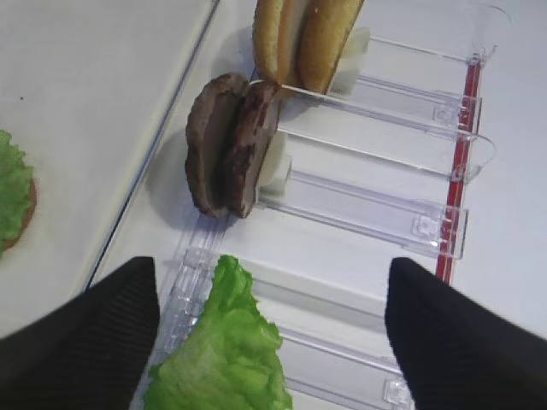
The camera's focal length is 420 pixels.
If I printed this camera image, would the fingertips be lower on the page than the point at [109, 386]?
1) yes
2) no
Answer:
2
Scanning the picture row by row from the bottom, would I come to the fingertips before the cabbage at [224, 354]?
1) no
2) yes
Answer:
1
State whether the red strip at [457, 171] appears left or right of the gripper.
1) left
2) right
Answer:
2
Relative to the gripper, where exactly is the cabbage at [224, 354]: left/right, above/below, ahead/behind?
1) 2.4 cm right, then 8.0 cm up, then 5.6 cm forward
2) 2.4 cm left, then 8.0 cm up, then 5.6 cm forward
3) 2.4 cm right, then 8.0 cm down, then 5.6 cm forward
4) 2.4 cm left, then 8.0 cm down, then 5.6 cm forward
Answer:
4
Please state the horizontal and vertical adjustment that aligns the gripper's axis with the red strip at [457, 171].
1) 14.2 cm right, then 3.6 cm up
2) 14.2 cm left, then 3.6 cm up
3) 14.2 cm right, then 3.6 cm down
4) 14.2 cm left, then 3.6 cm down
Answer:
3
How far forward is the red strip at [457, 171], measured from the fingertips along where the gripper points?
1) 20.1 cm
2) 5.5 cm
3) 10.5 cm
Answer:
1
